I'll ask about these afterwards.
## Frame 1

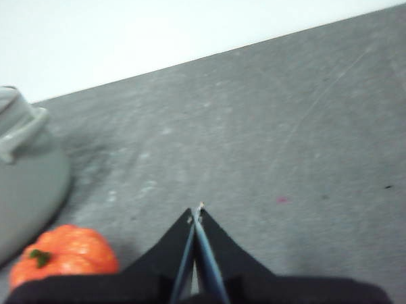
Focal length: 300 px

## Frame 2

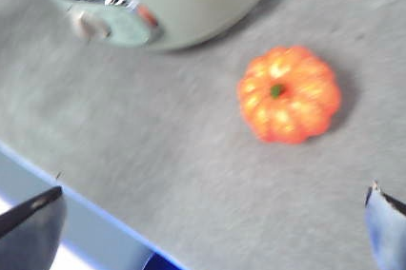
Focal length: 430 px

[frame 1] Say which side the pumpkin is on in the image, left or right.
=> Left
